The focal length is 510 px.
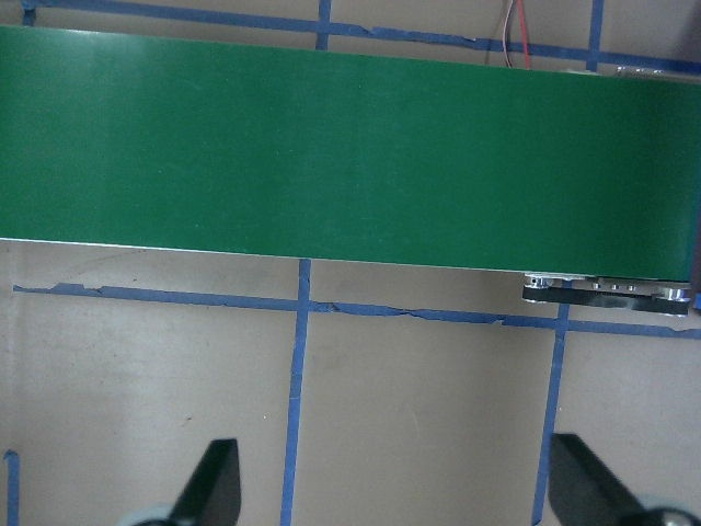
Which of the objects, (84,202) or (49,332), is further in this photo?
(49,332)

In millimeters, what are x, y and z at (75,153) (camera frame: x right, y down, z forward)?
(-197, -79, 360)

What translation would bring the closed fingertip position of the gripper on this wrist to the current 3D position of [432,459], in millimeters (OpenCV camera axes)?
(63, 125, 315)

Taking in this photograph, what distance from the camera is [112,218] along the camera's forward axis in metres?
0.36

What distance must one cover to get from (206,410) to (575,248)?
342 mm

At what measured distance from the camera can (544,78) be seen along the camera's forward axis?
372 mm

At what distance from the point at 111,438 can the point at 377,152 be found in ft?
1.14

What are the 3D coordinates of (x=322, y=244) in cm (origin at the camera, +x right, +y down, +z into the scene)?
(-2.2, -1.5, 37.5)

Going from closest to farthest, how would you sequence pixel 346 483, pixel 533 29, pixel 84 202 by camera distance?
pixel 84 202, pixel 533 29, pixel 346 483

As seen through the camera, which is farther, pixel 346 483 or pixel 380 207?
pixel 346 483

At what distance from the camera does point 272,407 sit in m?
0.46

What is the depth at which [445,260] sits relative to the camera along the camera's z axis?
0.38m

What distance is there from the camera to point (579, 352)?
471 millimetres

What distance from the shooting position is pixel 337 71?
36.5 centimetres

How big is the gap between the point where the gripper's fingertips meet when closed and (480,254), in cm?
24.6

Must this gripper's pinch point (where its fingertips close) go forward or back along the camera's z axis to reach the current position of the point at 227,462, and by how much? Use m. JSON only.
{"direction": "back", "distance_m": 0.027}

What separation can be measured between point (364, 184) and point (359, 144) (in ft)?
0.10

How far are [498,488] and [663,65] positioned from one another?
16.22 inches

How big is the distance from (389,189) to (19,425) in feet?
1.28

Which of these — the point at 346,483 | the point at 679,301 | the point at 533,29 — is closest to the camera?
the point at 679,301

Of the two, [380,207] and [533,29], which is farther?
[533,29]

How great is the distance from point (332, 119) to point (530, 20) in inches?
8.22

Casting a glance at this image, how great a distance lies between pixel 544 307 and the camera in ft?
1.52

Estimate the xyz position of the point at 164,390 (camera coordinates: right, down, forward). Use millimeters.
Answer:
(-168, 113, 456)

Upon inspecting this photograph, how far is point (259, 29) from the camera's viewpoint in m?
0.43

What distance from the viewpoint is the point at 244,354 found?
1.497 ft

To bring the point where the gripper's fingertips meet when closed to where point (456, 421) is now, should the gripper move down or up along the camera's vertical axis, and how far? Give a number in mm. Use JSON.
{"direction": "down", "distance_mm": 88}
